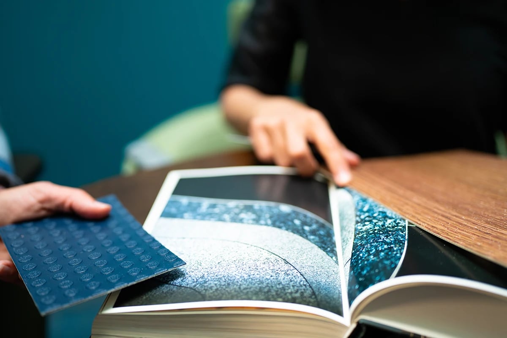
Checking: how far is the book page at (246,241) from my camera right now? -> approximately 55.0 cm
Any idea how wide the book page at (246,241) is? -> approximately 20.0 cm
